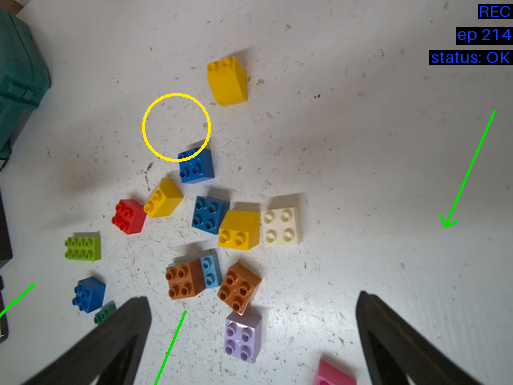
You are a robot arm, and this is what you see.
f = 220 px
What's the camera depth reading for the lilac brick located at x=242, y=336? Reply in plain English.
It's about 20.6 cm away.
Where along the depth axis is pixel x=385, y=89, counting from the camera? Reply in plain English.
I'd estimate 19.3 cm.
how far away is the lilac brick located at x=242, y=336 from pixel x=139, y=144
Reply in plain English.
My estimate is 25.2 cm.
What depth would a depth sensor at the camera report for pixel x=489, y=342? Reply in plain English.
Its depth is about 16.5 cm.
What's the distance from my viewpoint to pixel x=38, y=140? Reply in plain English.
About 37.0 cm from the camera.
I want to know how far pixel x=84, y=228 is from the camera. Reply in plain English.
Its depth is about 31.8 cm.
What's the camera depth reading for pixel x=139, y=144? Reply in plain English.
Approximately 28.8 cm.
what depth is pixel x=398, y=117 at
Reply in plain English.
Maybe 18.8 cm.
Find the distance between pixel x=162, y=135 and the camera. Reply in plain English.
Pixel x=162, y=135 sits about 27.5 cm away.
